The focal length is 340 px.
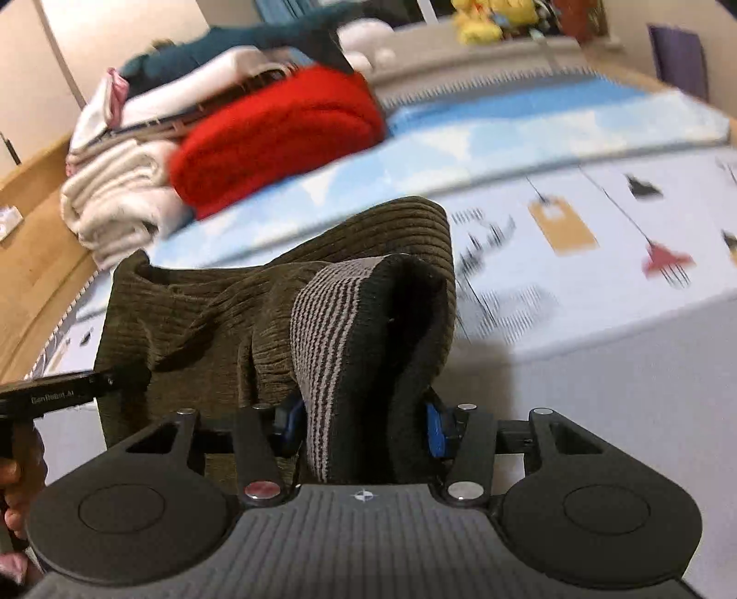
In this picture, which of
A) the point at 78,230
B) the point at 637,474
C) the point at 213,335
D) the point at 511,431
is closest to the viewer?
the point at 637,474

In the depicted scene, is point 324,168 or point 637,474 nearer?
point 637,474

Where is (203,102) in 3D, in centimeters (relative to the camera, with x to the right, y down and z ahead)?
(-43.9, -55.8, 73.7)

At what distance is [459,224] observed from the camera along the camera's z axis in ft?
1.46

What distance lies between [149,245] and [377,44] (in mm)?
1039

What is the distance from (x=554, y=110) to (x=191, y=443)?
0.90 m

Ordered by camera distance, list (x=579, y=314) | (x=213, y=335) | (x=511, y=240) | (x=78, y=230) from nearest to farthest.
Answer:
(x=213, y=335)
(x=579, y=314)
(x=511, y=240)
(x=78, y=230)

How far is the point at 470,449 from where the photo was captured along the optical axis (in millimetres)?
72

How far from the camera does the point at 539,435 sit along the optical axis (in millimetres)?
74

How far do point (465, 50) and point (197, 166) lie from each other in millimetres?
945

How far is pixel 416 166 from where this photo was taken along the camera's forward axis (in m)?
0.62

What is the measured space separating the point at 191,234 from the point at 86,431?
583 millimetres

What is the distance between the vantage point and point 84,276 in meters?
1.00

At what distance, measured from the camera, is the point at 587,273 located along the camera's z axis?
0.31m

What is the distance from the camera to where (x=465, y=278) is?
0.37 m

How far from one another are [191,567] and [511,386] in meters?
0.27

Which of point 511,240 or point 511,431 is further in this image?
point 511,240

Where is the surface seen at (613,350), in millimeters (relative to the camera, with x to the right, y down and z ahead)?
(214, 36, 240)

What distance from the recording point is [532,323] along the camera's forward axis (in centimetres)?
29.6

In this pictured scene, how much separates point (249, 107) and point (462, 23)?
2.919 ft

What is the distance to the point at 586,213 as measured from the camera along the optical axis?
1.209 feet

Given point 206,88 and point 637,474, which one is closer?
point 637,474

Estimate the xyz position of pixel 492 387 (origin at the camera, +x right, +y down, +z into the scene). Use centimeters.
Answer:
(10.5, 6.5, 26.8)
